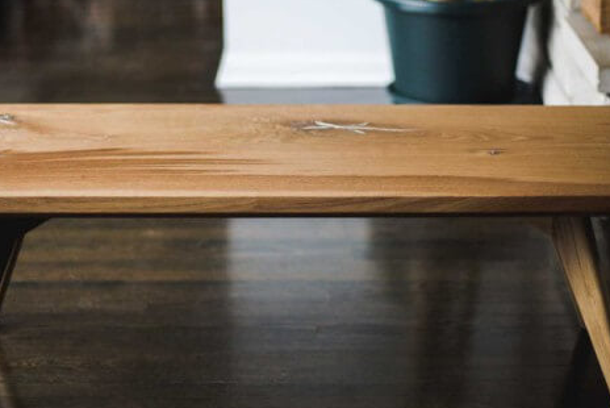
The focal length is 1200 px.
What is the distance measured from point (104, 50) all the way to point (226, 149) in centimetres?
224

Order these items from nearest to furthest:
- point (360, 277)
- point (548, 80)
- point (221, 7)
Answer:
point (360, 277), point (548, 80), point (221, 7)

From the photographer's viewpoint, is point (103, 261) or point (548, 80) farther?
point (548, 80)

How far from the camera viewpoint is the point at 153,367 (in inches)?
77.1

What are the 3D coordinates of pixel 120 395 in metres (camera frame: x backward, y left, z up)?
(-1.87, 0.29, -0.30)

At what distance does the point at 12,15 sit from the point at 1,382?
8.89 feet

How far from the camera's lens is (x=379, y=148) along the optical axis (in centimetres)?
177

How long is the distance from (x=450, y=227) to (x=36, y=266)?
2.79ft

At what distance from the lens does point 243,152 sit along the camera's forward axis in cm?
176

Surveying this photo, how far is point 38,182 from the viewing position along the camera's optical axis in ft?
5.30

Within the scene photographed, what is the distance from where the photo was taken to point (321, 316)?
2136 millimetres

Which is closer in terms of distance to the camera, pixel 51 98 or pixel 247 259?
pixel 247 259

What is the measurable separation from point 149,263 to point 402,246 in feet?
1.67

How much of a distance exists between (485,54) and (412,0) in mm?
235

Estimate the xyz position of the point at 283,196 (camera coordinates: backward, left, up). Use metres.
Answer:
(-1.58, 0.03, 0.01)

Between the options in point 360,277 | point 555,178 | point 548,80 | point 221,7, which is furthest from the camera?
point 221,7

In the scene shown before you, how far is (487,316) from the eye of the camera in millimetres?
2124

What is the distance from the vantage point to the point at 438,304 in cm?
218

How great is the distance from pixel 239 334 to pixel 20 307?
1.36 feet

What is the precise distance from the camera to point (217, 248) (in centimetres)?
244

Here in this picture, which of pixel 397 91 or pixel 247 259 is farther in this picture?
pixel 397 91

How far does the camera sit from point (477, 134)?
1839 mm

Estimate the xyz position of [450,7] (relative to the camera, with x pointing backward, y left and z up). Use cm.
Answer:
(-292, -35, 48)
